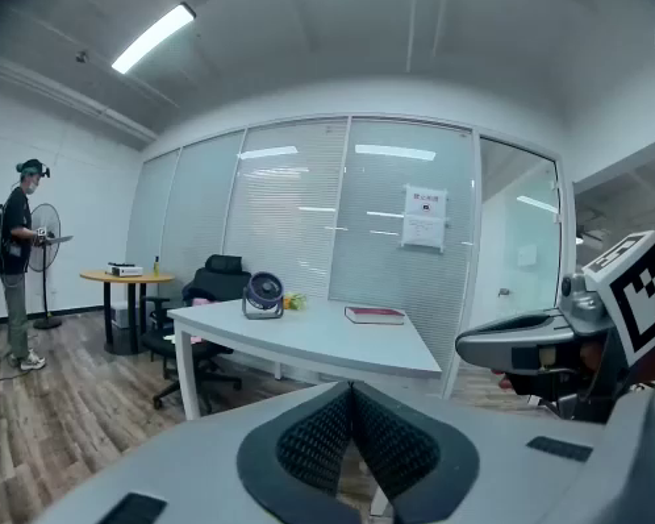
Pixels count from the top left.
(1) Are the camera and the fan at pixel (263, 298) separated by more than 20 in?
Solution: yes
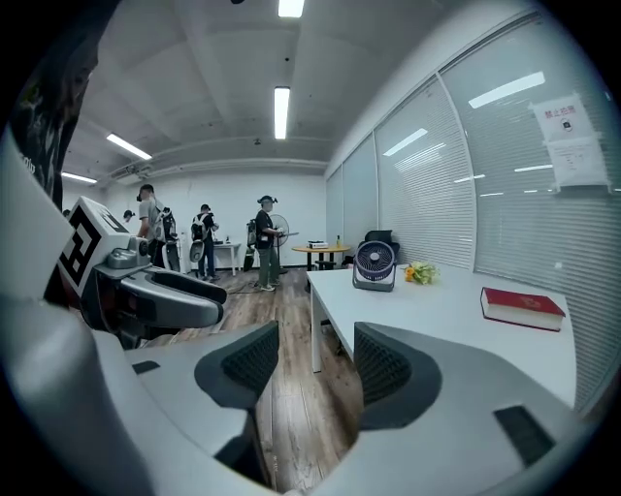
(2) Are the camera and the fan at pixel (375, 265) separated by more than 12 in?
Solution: yes
